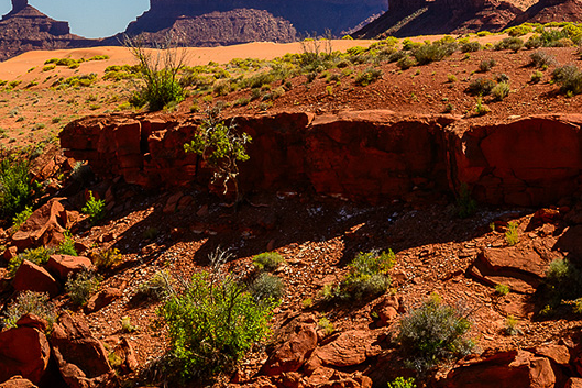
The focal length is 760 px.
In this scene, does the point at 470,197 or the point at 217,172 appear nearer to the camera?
the point at 470,197

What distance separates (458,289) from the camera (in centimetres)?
1363

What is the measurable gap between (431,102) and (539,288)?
6.80 metres

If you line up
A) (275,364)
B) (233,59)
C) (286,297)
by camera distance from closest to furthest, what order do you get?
(275,364)
(286,297)
(233,59)

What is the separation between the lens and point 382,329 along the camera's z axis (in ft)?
43.1

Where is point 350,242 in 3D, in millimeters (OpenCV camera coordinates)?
(1284, 1034, 16238)

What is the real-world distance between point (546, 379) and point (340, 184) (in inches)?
338

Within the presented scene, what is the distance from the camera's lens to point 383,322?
1326 cm

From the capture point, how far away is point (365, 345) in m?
12.6

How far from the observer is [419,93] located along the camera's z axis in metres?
19.3

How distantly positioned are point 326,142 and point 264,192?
212 centimetres

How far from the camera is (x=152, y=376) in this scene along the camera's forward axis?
13.8 metres

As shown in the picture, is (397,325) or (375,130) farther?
(375,130)

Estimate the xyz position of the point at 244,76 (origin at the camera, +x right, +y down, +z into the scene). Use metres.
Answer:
(-1.60, -4.16, 26.98)

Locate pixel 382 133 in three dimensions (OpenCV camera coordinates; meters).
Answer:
(2.09, -1.38, 17.17)

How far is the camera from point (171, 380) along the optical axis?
13.6 m

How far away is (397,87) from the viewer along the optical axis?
19.9 meters

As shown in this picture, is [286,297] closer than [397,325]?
No

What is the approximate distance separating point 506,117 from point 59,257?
10.5 meters

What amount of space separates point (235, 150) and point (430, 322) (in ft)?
26.3

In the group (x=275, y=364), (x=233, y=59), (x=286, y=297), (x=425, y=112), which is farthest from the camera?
(x=233, y=59)

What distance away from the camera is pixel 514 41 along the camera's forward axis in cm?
2458

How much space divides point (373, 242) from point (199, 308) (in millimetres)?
4184
